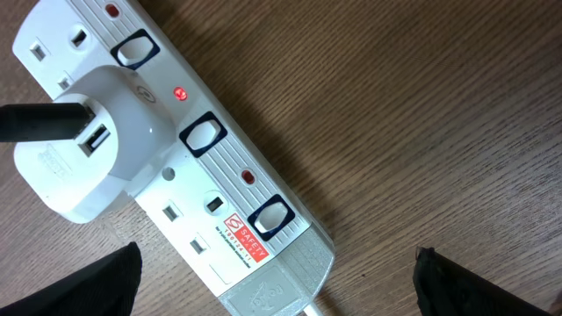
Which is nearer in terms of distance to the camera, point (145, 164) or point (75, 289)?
point (75, 289)

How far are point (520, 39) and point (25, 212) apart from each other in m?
0.31

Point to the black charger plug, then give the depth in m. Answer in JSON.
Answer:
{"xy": [39, 123], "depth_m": 0.091}

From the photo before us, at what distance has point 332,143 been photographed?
156 millimetres

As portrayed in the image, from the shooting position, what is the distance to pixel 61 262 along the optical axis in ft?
0.64

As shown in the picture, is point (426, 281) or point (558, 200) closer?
point (426, 281)

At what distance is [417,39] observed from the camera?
0.465 ft

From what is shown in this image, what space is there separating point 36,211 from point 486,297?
0.813ft

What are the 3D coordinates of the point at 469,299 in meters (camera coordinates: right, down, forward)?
(0.046, 0.035, 0.069)

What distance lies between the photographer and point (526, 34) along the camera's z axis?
13.5 cm

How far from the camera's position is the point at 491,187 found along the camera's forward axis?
0.15 meters

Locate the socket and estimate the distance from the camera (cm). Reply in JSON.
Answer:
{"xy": [219, 211], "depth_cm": 14.3}

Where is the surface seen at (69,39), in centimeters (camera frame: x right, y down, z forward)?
(-10.6, -6.0, 14.3)

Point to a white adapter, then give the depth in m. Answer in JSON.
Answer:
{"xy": [83, 150], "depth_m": 0.112}

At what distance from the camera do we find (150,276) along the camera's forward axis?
186 mm

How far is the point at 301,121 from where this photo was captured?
0.16m

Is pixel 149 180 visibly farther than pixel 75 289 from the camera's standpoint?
Yes

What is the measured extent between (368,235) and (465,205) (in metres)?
0.05

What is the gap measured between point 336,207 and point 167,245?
0.359ft

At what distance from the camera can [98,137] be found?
0.11 m
